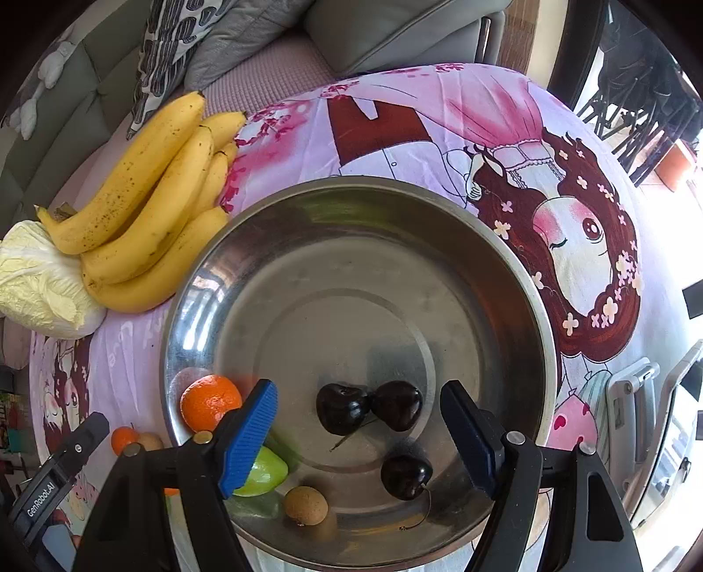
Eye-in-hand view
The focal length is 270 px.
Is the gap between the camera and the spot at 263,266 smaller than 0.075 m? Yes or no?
No.
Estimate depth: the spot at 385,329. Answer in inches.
Approximately 6.3 in.
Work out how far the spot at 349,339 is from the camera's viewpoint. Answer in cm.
Approximately 16.3 cm.
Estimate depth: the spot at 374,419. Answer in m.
Approximately 0.148 m.
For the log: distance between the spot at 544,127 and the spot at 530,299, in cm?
Approximately 20.6 cm.
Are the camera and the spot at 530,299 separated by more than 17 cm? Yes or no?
No.
